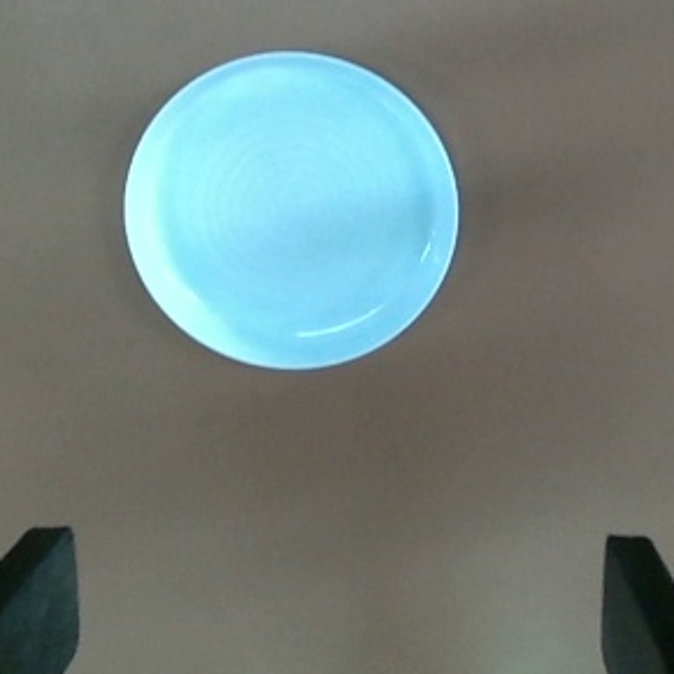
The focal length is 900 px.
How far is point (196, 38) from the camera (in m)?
0.49
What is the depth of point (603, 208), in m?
0.54
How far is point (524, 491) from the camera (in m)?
0.59
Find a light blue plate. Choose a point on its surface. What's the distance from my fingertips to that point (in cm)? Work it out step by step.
Where the fingertips would meet: pixel (348, 556), depth: about 16.4 cm
Light blue plate: pixel (291, 201), depth: about 51.4 cm
Ahead = object depth - fingertip depth = 51.4 - 16.4 = 35.0 cm
Right of the fingertips: about -5.5 cm
Down from the fingertips: about -7.6 cm
Distance = sqrt(ahead^2 + right^2 + down^2) = sqrt(35.0^2 + (-5.5)^2 + (-7.6)^2) = 36.2 cm
